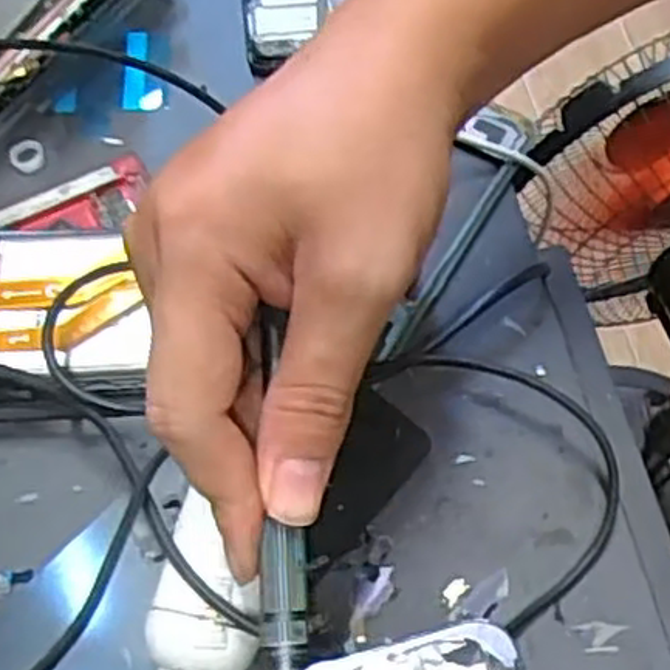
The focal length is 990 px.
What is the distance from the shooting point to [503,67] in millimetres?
292

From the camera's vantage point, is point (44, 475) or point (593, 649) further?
point (44, 475)

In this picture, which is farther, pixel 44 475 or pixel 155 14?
pixel 155 14

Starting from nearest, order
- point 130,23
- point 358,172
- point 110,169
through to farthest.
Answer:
point 358,172
point 110,169
point 130,23

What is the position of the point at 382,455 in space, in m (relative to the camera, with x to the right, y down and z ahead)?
(0.018, 0.044, 0.366)

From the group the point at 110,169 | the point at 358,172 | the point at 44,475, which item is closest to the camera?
the point at 358,172

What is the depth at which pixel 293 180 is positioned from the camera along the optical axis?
25.3 cm

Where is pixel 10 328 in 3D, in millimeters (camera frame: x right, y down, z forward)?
(-121, -3, 386)

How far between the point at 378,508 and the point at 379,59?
0.167 metres

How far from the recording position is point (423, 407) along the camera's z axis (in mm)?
383

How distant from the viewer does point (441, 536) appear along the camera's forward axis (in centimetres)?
35.8

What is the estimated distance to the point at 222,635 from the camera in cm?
30.0

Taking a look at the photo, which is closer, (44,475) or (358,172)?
(358,172)

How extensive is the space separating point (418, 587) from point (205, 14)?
0.289 m

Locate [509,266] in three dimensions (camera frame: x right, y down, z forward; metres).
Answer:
(0.074, -0.029, 0.412)

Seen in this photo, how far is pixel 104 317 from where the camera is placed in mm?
382

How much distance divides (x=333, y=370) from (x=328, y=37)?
92mm

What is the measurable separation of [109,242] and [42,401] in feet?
0.234

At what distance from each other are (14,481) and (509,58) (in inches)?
9.09

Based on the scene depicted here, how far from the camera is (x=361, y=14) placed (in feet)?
0.905

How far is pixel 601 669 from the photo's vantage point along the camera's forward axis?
1.094 ft

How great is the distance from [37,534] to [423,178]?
19.8 centimetres

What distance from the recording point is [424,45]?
27.1 centimetres
